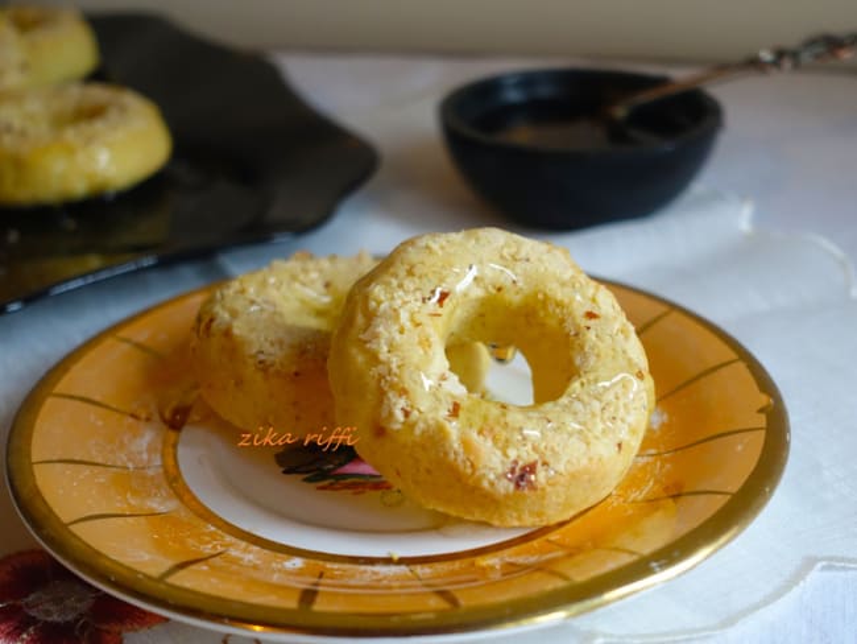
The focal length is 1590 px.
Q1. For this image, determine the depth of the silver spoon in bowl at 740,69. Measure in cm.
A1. 59.6 cm

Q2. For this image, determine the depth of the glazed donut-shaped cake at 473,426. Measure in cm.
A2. 39.3 cm

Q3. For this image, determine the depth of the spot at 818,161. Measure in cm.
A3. 64.5 cm

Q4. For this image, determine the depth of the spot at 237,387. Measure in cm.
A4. 43.6 cm

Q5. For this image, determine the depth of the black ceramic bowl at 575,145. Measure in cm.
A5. 58.4 cm

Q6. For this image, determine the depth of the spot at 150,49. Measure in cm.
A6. 76.0 cm

